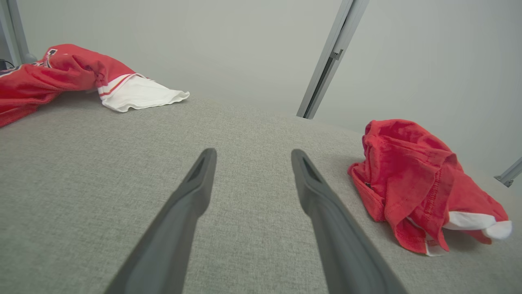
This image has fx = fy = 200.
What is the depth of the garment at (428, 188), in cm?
21.1
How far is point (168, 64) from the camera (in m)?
0.676
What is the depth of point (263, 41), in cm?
63.6
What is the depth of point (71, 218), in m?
0.158
